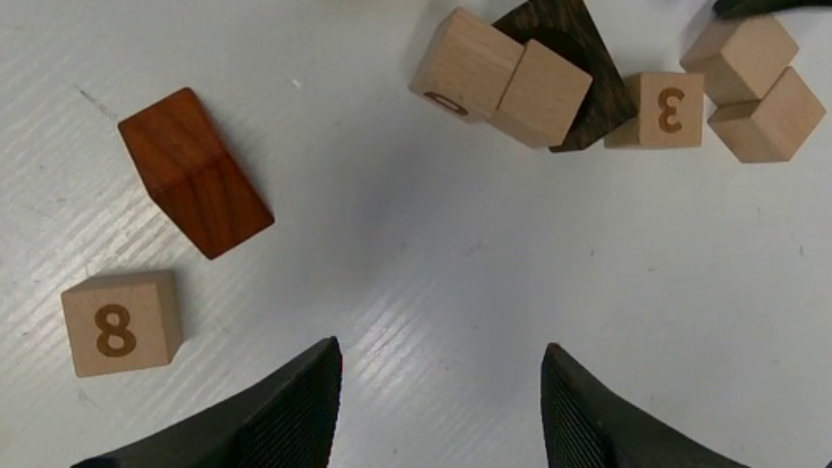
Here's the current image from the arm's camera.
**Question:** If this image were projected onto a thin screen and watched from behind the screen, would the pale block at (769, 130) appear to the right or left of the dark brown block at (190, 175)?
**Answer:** left

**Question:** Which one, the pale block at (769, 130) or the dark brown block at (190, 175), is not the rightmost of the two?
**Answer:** the dark brown block

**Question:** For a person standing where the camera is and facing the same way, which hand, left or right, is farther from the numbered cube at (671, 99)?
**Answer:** left

